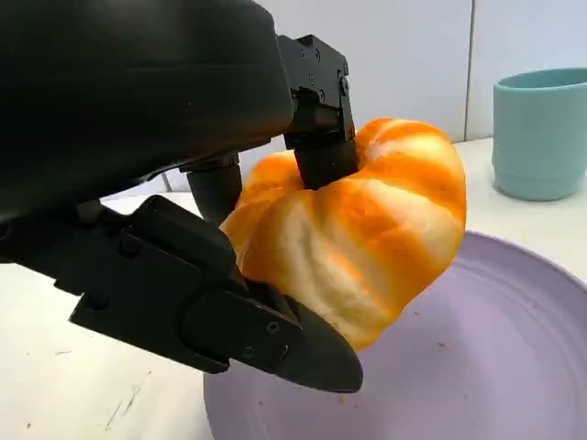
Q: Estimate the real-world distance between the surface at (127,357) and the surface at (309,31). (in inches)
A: about 14.3 inches
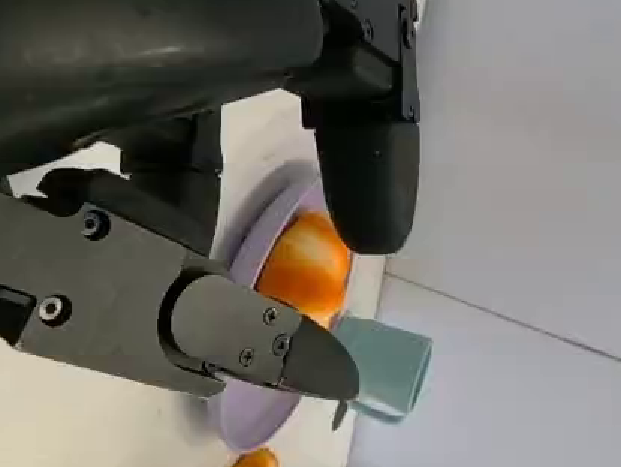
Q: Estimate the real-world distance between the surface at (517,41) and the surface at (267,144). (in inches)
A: about 13.2 inches
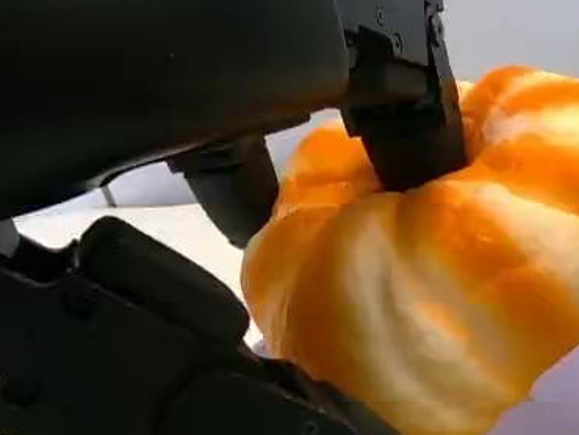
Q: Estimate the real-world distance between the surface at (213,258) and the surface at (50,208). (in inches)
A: about 8.2 inches
